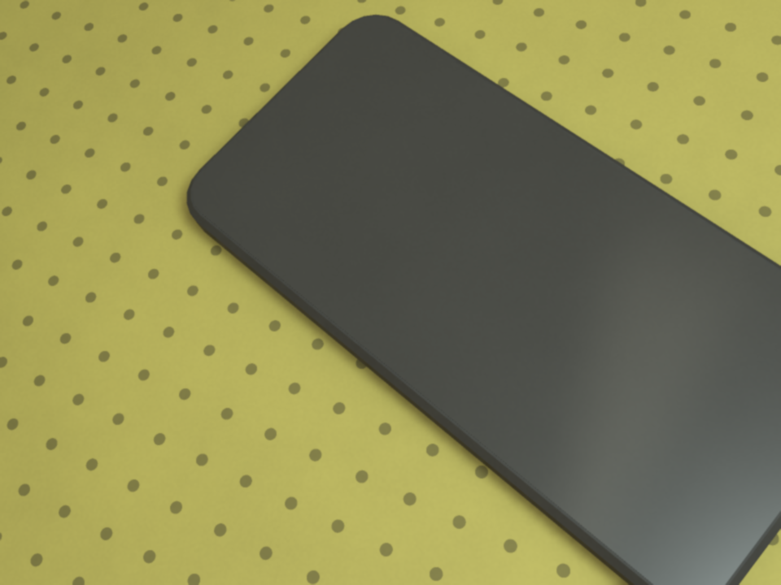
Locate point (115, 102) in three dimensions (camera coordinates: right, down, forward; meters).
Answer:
(-0.071, -0.049, 0.238)

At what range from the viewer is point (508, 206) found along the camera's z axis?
0.663 ft

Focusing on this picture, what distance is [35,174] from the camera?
9.16 inches

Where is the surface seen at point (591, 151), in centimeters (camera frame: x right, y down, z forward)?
(4.4, -3.1, 20.4)

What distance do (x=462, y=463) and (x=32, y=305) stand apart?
10.8 centimetres

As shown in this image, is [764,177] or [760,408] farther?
[764,177]

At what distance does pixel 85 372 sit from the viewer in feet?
0.689

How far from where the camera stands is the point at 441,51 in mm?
220

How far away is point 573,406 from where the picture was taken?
183 mm

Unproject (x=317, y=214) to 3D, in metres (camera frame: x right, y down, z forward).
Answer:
(-0.016, -0.017, 0.208)

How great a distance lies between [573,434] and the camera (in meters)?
0.181

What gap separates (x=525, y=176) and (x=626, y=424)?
5.9 centimetres

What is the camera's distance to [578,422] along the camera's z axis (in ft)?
0.597

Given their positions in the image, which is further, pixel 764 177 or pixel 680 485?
pixel 764 177

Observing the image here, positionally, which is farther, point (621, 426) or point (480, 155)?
point (480, 155)

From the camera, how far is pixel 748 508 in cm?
17.2

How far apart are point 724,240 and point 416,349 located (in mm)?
68

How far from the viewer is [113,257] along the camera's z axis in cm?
22.0

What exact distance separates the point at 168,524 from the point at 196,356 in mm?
37

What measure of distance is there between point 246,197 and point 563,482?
94 millimetres

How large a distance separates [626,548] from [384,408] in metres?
0.056
